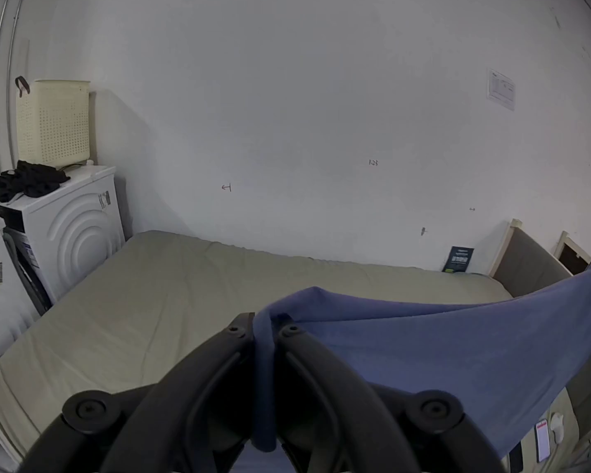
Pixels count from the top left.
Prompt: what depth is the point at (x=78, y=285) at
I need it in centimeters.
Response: 62 centimetres

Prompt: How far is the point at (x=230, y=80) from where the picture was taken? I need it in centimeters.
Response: 82 centimetres

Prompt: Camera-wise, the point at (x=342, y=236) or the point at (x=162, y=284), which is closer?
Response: the point at (x=162, y=284)

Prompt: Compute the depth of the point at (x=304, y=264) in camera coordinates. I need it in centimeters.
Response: 105 centimetres

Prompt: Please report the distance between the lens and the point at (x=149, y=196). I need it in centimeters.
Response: 109 centimetres

